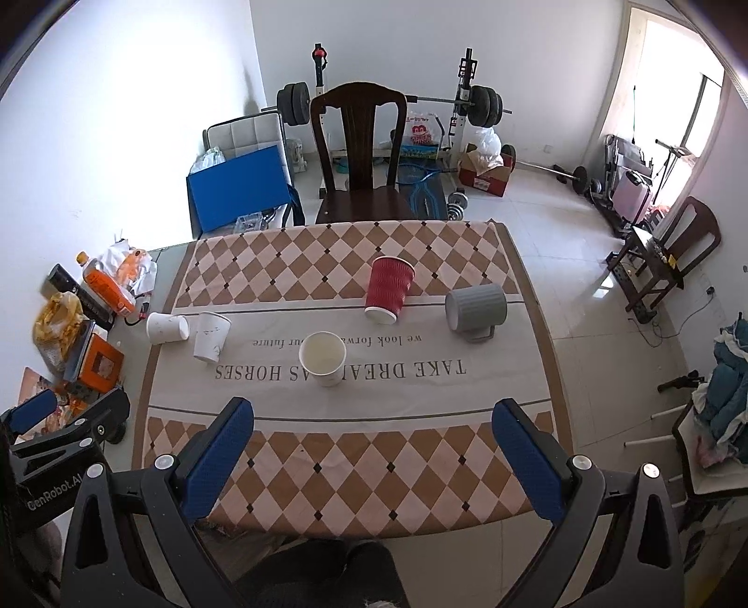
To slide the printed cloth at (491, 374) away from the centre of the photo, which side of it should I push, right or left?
left
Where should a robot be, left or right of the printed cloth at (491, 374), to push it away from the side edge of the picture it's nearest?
right
